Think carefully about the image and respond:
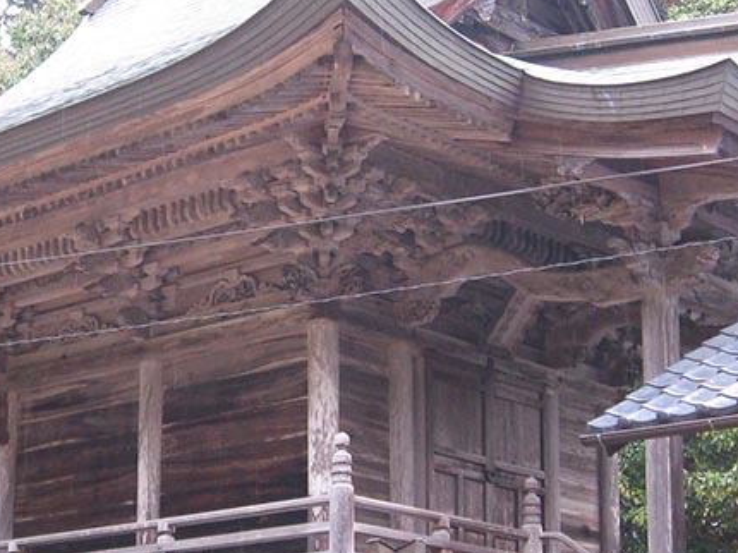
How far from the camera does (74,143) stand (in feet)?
44.6

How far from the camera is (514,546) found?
51.1 feet

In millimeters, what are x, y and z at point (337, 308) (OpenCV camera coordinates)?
(-248, 246, 14543)

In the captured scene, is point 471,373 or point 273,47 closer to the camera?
point 273,47

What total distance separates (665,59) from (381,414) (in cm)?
361

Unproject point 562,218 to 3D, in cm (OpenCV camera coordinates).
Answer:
(147, -44, 1450)

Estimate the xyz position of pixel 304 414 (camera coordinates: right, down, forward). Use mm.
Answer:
(-514, 1101, 14920)

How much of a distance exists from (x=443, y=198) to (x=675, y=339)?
1.97 metres

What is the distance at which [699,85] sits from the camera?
12320 millimetres

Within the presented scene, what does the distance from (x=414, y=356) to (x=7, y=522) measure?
4.55 meters

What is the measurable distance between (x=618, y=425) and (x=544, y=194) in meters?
3.54

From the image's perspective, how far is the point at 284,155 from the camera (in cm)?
1361

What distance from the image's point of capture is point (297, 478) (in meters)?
14.9

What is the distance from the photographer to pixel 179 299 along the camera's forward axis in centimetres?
1568

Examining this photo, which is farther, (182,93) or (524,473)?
(524,473)

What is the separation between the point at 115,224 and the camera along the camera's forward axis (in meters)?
15.0

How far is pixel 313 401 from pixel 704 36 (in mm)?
4282

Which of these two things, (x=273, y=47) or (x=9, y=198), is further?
(x=9, y=198)

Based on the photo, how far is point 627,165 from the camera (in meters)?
13.5

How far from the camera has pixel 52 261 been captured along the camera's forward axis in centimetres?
1567

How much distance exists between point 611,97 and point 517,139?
2.98ft
